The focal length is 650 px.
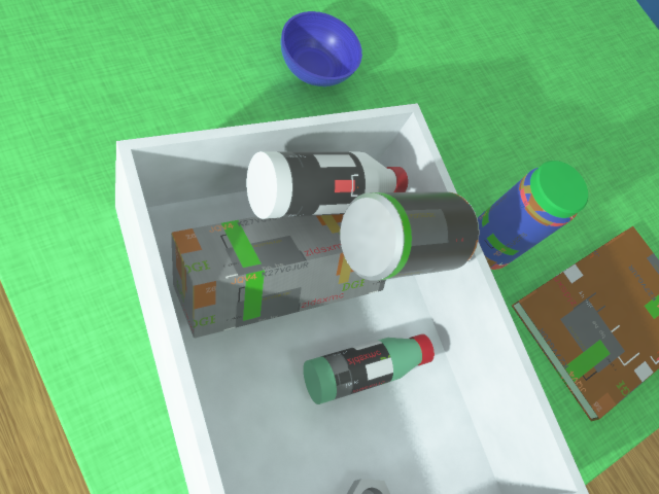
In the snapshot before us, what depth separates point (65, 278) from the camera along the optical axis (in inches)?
23.90

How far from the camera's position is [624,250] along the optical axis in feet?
2.661

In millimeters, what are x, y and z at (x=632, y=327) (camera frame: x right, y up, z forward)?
(358, -95, 766)

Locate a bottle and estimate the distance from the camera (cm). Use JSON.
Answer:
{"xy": [365, 366], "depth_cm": 61.3}

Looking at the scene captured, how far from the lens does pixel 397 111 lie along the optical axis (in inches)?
25.68

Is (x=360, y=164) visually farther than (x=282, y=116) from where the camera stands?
No

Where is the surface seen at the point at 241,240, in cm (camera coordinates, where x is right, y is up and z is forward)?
(-8.0, 0.6, 59.2)

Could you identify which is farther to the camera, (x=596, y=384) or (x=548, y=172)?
(x=596, y=384)

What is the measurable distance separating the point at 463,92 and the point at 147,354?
1.733ft

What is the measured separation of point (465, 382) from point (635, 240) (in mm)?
329

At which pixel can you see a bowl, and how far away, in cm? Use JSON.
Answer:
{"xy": [320, 48], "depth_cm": 80.7}

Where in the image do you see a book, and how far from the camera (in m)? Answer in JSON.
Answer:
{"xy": [599, 322], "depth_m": 0.755}

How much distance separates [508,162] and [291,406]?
1.406ft

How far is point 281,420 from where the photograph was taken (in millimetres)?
612

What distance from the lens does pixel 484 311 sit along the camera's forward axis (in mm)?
614

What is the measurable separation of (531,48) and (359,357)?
1.863 feet

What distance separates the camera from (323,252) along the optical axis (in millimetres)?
594

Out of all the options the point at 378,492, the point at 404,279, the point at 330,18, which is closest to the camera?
the point at 378,492

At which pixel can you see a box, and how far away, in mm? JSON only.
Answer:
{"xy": [261, 271], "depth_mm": 566}

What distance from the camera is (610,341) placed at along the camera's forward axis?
29.47 inches

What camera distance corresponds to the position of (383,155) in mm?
730
